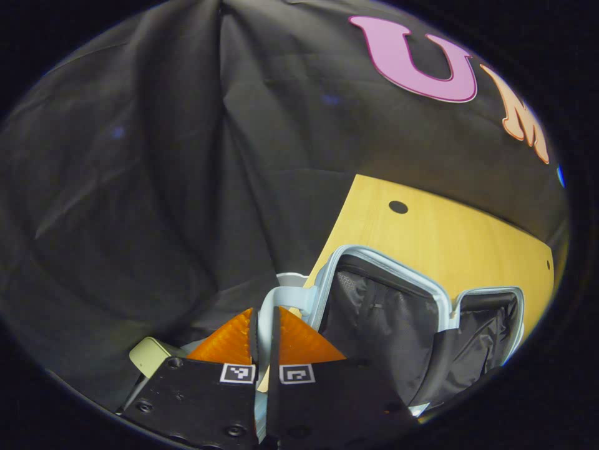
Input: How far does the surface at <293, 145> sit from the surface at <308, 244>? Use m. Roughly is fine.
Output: 0.52 meters
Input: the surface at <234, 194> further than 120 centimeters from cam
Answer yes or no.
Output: no
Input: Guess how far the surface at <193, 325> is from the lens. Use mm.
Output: 687 millimeters
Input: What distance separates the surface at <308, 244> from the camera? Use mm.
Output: 934 millimeters
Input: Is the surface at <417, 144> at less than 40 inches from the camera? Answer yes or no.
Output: yes
